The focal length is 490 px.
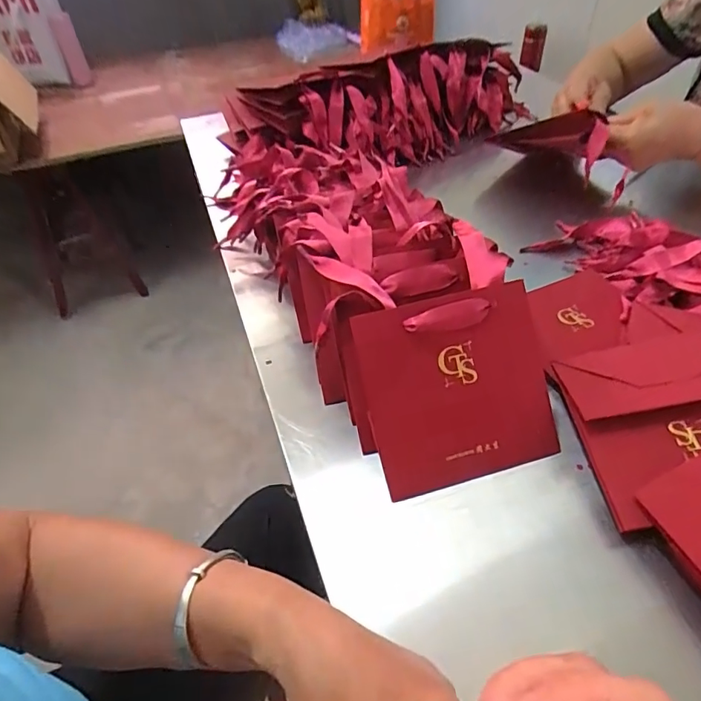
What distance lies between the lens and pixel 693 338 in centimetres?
39.5

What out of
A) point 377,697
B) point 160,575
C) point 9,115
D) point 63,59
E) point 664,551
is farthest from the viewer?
point 63,59

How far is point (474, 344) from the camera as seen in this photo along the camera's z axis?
0.366 meters

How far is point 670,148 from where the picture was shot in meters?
0.601

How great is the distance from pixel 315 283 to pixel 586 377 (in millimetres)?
231

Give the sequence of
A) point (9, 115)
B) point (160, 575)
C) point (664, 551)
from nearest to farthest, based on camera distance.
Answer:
point (160, 575)
point (664, 551)
point (9, 115)

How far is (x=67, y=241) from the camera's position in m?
1.864

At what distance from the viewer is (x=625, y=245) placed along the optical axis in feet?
1.734

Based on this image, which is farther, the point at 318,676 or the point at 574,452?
the point at 574,452

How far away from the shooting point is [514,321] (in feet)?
1.247

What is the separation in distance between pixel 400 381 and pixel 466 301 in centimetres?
7.6

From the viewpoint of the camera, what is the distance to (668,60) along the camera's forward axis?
3.194ft

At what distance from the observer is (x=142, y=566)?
284mm

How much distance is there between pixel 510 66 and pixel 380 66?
12.87 inches

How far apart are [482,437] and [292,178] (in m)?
0.340

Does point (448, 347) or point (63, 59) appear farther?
point (63, 59)

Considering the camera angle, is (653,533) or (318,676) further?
(653,533)

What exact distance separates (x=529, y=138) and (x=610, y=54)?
411 mm

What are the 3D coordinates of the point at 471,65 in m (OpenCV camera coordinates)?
(0.216, -0.509, 0.877)

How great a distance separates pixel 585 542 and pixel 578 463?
5.8 cm

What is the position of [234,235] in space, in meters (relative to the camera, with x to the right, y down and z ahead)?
(-0.144, -0.143, 0.609)

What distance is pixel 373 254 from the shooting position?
409 millimetres

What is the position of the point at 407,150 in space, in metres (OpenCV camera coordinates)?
(0.088, -0.309, 0.758)
